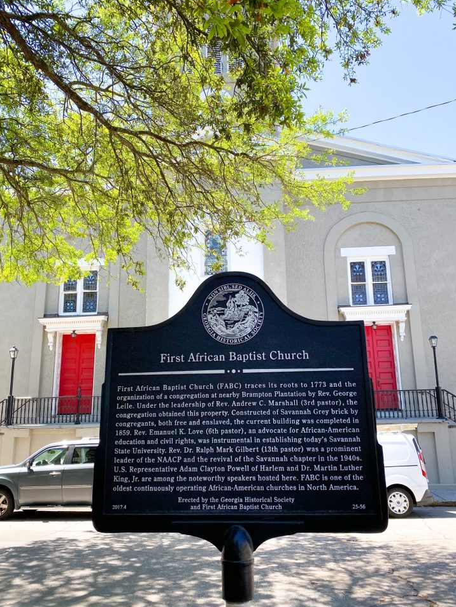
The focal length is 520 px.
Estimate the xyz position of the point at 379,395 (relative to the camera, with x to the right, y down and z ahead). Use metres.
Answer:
(5.13, 3.11, 17.38)

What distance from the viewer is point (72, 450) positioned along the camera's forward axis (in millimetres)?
11993

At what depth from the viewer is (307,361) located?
3742 mm

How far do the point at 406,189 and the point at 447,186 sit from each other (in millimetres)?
1462

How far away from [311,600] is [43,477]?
7.94m

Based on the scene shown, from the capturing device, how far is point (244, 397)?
3685 millimetres

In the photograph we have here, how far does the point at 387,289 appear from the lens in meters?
18.5

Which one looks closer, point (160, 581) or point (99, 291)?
point (160, 581)

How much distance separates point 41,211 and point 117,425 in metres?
7.61

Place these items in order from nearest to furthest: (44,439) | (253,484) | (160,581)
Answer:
(253,484), (160,581), (44,439)

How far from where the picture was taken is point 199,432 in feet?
12.0

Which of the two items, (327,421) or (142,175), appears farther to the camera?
(142,175)

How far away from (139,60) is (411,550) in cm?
916

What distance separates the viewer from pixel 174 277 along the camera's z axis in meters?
18.9

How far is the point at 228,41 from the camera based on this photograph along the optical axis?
17.8 ft

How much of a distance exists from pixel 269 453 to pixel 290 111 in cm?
405

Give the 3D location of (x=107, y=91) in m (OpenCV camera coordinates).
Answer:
(-1.91, -3.35, 8.22)

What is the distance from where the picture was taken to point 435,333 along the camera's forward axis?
17682 mm

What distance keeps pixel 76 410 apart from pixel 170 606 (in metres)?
13.1

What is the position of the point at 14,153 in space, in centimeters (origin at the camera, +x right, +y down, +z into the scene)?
(-369, -260, 901)

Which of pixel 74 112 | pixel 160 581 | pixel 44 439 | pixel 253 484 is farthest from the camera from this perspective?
pixel 44 439

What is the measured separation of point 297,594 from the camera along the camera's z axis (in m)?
5.99
